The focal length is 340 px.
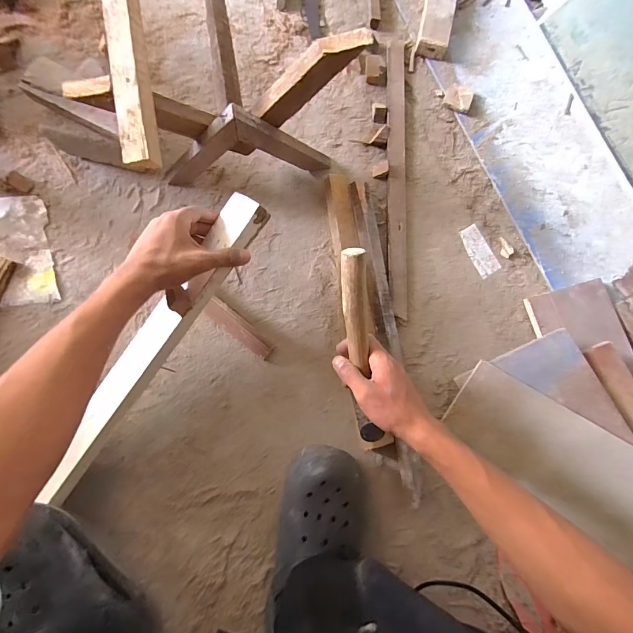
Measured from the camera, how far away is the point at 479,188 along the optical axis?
0.599 m

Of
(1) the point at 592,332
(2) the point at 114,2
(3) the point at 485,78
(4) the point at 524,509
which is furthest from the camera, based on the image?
(3) the point at 485,78

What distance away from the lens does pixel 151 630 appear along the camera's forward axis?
0.464 metres

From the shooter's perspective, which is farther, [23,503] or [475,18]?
[475,18]

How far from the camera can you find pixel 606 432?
18.69 inches

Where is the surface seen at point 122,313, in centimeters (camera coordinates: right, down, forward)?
(-18.6, -0.2, 32.9)

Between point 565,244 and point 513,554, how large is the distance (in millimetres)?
495

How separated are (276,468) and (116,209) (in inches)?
18.83

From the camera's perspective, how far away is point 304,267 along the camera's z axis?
0.561 meters

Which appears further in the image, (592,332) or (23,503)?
(592,332)

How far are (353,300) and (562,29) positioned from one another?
2.203ft

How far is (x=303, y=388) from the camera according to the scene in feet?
1.761

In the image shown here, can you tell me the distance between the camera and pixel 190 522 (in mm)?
501

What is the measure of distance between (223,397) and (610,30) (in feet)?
2.808

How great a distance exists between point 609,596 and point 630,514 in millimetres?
291

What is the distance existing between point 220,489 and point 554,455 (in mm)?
486

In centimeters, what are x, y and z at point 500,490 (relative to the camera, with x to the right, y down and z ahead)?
(17.2, 16.2, 32.2)

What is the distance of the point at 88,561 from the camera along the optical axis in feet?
1.391

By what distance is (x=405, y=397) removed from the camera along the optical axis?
1.227ft

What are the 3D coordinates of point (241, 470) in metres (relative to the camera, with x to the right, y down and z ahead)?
(-0.113, 0.231, 0.517)

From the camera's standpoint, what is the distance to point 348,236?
541 millimetres

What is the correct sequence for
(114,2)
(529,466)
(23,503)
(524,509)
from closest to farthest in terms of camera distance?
(23,503) → (524,509) → (114,2) → (529,466)

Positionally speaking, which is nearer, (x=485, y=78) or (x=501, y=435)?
(x=501, y=435)
